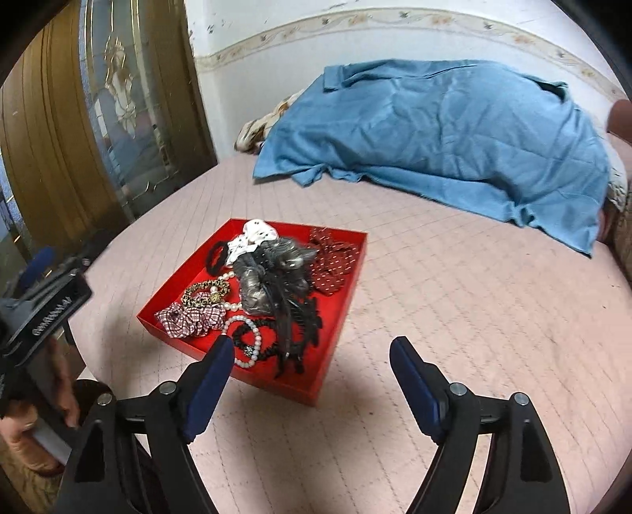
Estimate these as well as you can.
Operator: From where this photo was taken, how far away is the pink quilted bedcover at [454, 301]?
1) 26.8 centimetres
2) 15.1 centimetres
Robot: 1)
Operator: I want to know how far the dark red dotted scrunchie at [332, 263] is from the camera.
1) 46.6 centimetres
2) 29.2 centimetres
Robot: 2)
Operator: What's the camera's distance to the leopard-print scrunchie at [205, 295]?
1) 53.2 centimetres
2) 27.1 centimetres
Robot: 2)
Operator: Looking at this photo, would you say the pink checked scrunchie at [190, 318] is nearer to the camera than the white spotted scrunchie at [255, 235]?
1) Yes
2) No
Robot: 1)
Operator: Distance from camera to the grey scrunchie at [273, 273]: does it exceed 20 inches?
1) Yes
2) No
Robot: 2)
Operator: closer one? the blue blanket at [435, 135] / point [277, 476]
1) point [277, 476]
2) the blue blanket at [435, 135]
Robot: 1)
